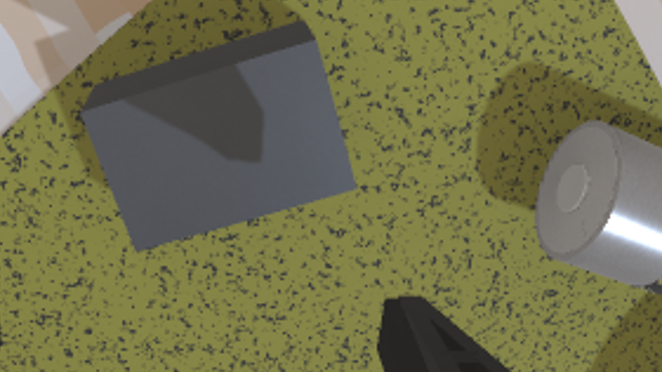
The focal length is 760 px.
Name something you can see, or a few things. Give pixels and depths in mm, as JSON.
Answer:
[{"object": "battery", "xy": [658, 222], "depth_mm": 158}, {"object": "block", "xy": [220, 137], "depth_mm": 149}]

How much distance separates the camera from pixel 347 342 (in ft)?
0.650

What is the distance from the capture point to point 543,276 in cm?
19.9

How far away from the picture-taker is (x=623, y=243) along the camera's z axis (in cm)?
15.9

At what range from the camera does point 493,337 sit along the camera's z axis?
20.5 cm

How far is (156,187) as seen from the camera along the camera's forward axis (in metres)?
0.152
